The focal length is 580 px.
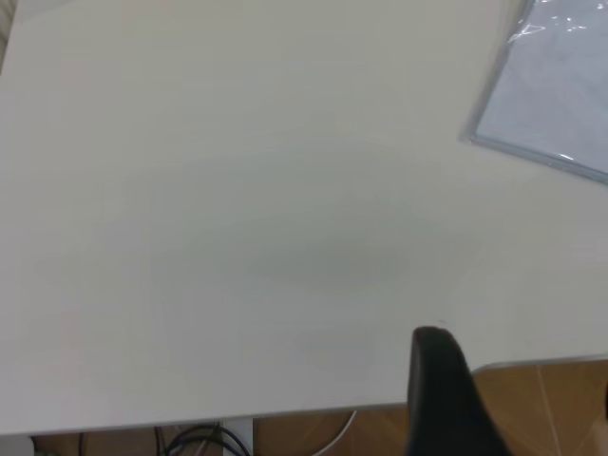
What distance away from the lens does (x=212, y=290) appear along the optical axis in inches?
19.52

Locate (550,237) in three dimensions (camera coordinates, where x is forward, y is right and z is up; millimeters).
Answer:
(502, 205, -3)

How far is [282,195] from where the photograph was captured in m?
0.530

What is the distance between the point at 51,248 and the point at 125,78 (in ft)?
0.619

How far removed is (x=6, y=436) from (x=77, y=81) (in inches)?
13.34

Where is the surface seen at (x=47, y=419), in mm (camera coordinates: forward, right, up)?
(459, -206, -144)

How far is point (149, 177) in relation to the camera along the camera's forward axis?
542 millimetres

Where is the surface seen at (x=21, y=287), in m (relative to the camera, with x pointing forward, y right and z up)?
(0.504, -0.248, -0.045)

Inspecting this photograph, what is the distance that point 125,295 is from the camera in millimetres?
497

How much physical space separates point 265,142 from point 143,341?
0.697 ft

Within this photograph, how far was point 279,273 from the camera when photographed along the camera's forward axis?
49.9 cm

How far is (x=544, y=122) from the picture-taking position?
0.545 meters

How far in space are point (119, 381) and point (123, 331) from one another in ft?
0.134

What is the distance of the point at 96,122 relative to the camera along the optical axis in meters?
0.569

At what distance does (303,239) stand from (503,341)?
184 millimetres

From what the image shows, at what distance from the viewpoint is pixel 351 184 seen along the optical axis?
0.531 metres

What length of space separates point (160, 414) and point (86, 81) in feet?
1.117

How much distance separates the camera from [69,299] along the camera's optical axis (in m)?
0.498
